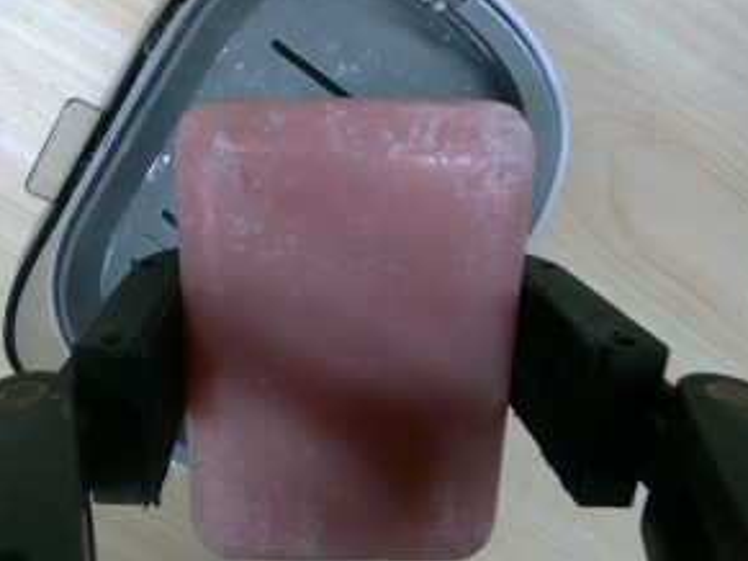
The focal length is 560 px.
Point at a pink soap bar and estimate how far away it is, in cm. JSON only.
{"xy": [353, 199], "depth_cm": 7.4}
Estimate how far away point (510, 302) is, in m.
0.078
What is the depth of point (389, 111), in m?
0.072
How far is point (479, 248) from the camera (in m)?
0.075
